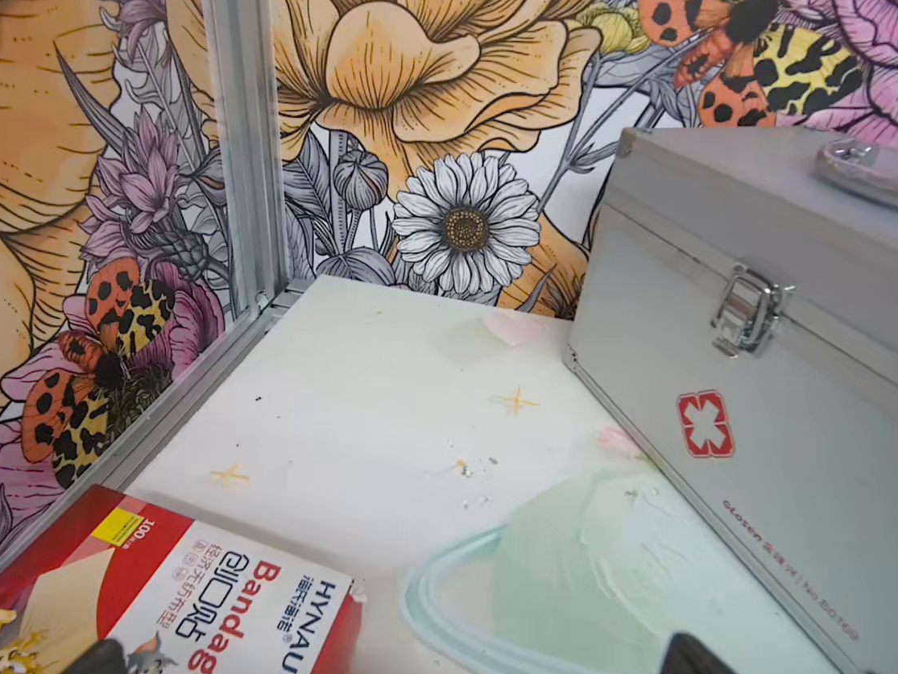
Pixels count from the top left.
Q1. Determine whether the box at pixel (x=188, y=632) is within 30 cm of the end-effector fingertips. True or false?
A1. True.

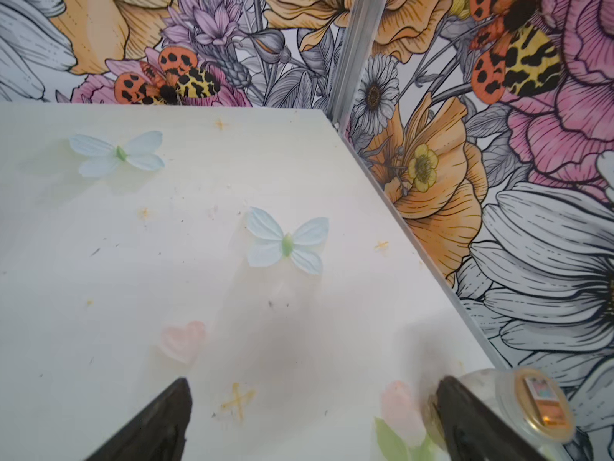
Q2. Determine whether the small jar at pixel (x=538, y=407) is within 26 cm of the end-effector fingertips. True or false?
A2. True.

